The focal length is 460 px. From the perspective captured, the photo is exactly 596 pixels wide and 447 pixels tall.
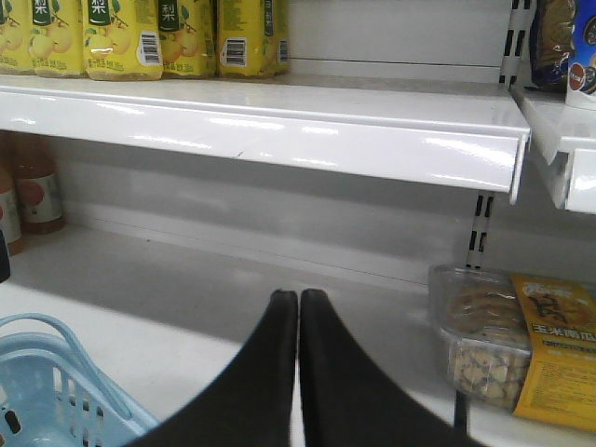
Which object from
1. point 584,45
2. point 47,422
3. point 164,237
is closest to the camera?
point 584,45

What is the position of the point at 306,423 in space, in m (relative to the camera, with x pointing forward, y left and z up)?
(0.087, -0.002, -0.040)

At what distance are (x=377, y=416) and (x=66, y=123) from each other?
33.7 centimetres

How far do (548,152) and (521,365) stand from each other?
0.255 m

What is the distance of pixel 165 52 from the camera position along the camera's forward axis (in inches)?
18.40

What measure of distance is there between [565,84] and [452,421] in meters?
0.331

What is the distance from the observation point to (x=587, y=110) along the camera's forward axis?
12.39 inches

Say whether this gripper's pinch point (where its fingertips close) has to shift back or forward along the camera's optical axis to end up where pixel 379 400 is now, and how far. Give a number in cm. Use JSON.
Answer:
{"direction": "back", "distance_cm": 5.0}

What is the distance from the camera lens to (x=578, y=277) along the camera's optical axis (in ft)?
1.869

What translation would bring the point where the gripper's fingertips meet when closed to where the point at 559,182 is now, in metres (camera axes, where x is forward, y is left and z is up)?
(0.100, -0.125, 0.042)

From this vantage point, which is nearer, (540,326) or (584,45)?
(584,45)

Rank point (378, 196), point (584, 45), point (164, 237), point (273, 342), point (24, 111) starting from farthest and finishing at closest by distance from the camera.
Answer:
point (164, 237) → point (378, 196) → point (24, 111) → point (584, 45) → point (273, 342)

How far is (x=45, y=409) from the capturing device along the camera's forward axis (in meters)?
0.378

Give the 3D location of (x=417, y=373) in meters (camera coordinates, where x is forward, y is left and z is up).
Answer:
(0.505, -0.132, -0.180)

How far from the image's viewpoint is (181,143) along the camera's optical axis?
0.303m

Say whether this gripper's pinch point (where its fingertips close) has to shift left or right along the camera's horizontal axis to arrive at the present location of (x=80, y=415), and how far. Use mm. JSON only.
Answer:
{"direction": "left", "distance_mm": 170}

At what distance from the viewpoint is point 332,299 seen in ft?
2.116

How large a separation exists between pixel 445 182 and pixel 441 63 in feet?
1.193

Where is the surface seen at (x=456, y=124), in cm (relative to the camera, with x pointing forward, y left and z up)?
(25.1, -8.7, 4.6)

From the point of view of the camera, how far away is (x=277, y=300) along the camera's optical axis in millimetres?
110

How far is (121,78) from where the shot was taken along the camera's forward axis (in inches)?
16.61

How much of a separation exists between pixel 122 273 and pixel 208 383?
0.299 m

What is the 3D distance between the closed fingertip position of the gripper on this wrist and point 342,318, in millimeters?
497

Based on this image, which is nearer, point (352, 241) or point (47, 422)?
point (47, 422)

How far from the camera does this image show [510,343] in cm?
41.3

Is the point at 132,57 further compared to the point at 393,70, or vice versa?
the point at 393,70

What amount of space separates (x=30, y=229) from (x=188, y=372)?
1.700 ft
